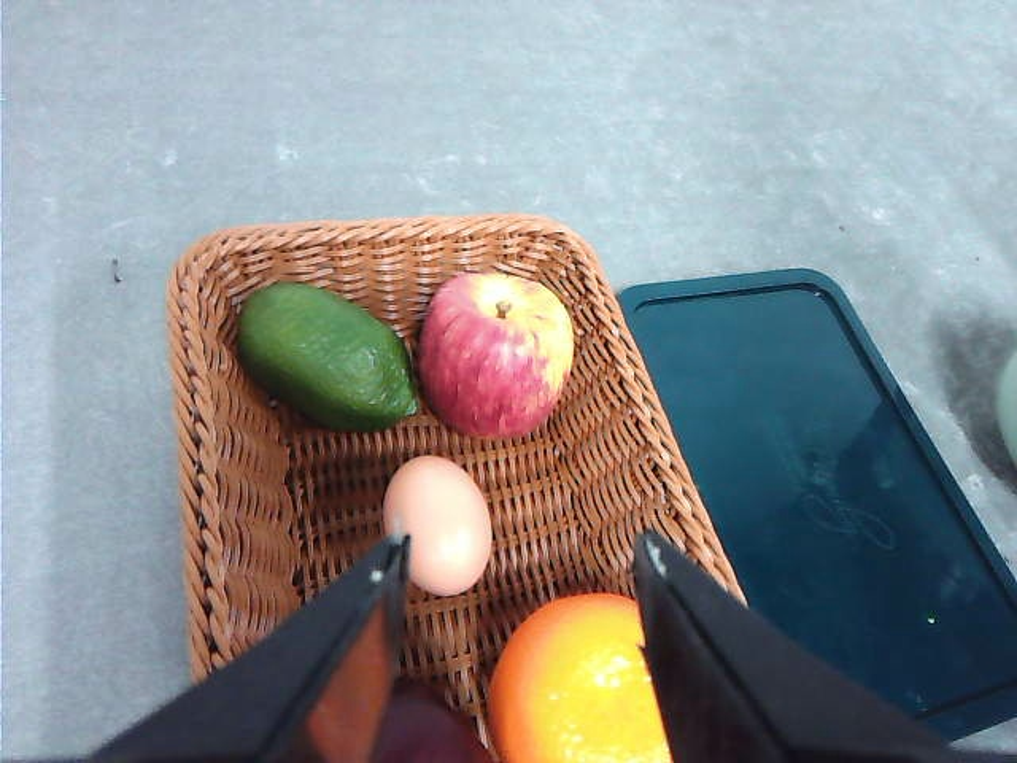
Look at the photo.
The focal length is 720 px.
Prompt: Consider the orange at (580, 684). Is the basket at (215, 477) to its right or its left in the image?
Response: Left

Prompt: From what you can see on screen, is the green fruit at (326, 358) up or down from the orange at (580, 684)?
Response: Up

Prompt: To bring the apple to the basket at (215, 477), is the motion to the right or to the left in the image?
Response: Left

